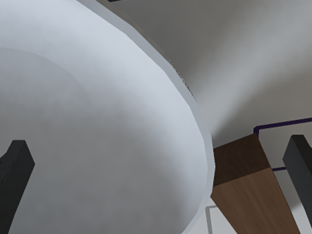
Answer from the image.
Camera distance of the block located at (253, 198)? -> 182 millimetres
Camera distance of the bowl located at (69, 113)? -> 167 millimetres
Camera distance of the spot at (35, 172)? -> 195 millimetres
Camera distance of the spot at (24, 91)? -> 156 millimetres
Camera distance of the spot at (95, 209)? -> 196 millimetres
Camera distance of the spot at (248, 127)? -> 182 millimetres
